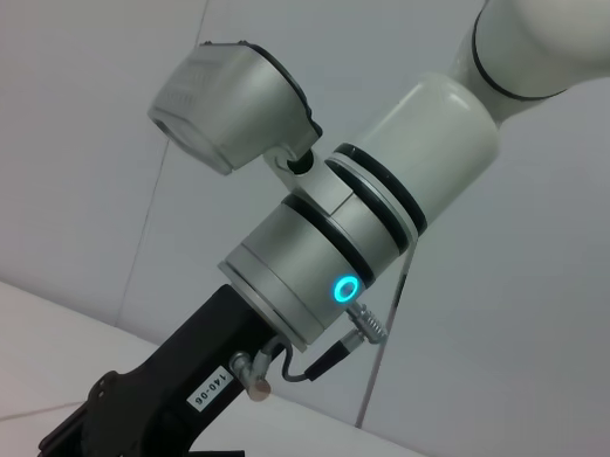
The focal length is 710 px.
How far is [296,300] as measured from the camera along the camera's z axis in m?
0.363

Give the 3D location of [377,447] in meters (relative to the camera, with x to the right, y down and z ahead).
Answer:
(0.084, 0.254, 0.831)

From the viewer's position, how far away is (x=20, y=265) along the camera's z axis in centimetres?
107.5

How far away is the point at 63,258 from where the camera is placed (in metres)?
1.051

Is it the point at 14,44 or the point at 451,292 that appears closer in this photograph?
the point at 451,292

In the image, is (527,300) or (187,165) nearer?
(527,300)

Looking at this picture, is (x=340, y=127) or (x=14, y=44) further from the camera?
(x=14, y=44)

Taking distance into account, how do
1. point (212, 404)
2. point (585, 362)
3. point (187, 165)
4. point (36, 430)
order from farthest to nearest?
point (187, 165)
point (585, 362)
point (36, 430)
point (212, 404)

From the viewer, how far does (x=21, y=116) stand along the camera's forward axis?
1.087 metres

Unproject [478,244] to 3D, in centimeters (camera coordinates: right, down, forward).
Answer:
(20.4, 1.9, 85.1)

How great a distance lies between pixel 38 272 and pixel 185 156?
0.299m

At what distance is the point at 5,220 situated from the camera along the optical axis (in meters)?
1.088

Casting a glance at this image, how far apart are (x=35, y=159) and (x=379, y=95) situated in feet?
1.754

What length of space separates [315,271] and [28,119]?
2.807 ft

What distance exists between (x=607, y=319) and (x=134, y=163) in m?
0.646

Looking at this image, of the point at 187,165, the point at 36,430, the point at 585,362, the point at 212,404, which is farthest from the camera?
the point at 187,165

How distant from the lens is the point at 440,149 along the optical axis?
1.214 ft

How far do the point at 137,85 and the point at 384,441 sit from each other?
1.946 feet

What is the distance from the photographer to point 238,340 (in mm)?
368

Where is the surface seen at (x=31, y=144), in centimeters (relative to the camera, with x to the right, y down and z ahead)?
(-41.7, -12.8, 107.9)

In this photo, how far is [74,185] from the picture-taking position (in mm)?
1050

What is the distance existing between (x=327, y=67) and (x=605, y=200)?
37.0 centimetres

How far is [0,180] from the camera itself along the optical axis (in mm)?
1094
